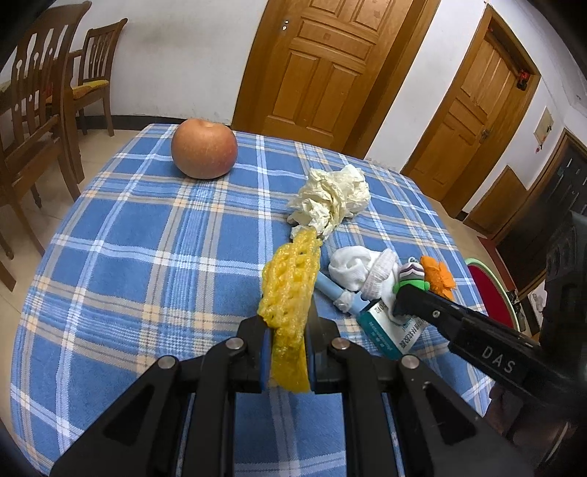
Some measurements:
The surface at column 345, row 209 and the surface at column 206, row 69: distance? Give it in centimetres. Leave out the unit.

145.4

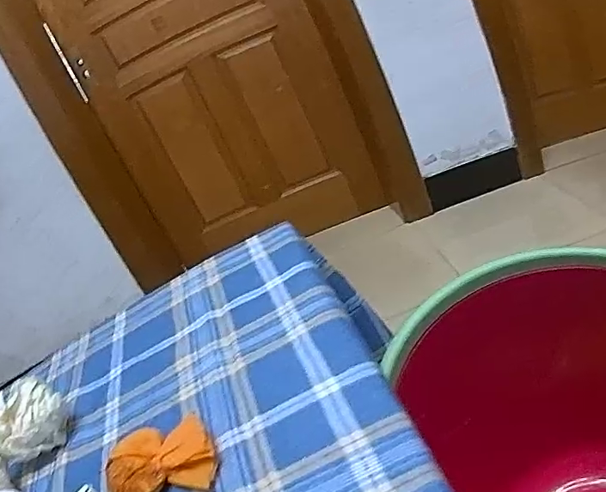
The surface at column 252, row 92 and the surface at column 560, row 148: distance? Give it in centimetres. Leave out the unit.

114.7

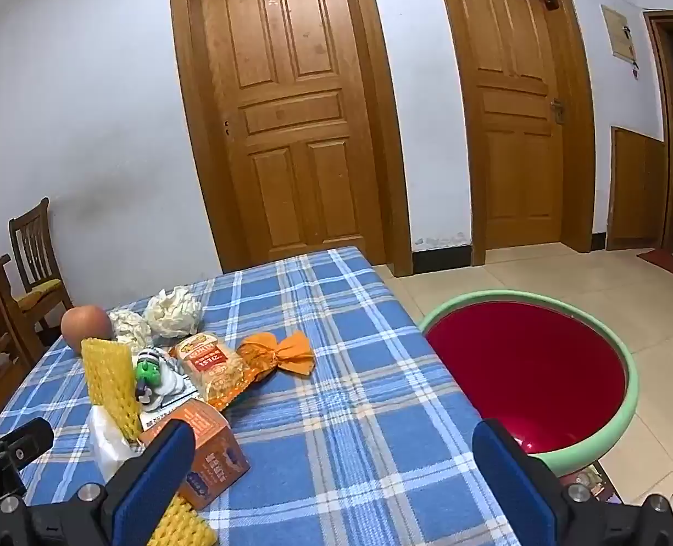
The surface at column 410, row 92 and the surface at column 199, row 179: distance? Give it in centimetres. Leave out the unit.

108.9

